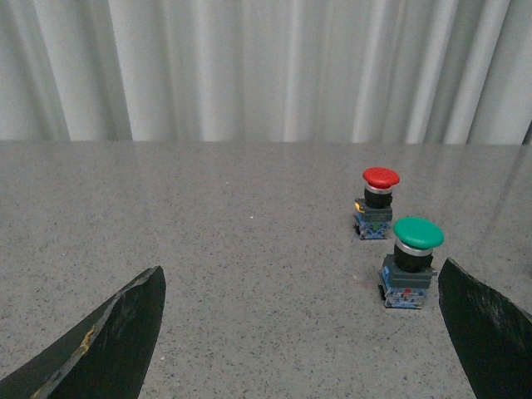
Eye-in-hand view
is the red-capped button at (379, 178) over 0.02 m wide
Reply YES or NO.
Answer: YES
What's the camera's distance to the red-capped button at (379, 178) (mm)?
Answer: about 344 mm
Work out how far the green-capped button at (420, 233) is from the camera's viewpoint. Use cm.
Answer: about 26.1 cm
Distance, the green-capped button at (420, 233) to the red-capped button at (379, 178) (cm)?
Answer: about 9.7 cm
